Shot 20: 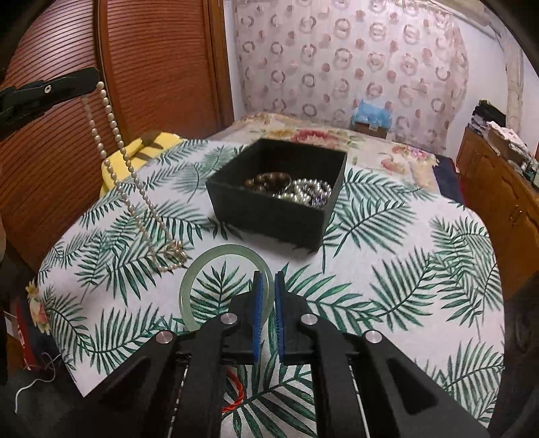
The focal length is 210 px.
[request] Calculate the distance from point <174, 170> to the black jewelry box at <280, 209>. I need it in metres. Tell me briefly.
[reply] About 0.270 meters.
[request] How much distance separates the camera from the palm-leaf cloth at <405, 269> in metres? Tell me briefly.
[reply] 0.181 meters, roughly.
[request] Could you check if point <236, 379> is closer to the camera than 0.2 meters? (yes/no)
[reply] Yes
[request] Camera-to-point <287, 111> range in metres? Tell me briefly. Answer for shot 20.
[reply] Depth: 1.946 meters.
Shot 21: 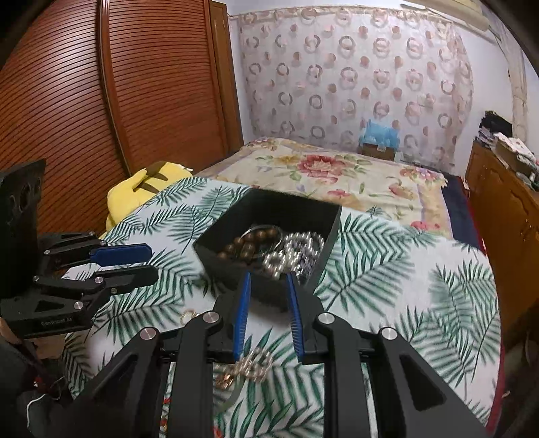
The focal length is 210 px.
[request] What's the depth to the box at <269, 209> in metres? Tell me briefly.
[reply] Looks like 0.295 meters.
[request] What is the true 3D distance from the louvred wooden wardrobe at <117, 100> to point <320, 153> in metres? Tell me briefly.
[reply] Around 1.175 meters.
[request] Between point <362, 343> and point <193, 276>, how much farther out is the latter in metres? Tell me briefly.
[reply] 0.184 meters behind.
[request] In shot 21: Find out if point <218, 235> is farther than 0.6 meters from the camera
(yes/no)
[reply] No
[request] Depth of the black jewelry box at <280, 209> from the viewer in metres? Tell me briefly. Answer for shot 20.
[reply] Somewhere near 0.188 meters.
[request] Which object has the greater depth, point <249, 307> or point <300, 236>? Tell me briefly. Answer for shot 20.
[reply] It would be point <300, 236>.
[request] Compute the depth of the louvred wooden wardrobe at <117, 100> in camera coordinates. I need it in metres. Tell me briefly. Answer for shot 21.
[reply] Roughly 0.588 meters from the viewpoint.
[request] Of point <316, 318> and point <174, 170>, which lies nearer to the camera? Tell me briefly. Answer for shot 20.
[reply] Point <316, 318> is closer.
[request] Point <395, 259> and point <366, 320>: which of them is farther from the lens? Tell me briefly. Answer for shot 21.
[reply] Point <395, 259> is the farther one.
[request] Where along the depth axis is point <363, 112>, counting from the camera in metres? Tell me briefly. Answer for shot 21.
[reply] 1.575 meters or so.
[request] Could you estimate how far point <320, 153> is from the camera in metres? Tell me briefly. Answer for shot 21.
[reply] About 1.233 meters from the camera.
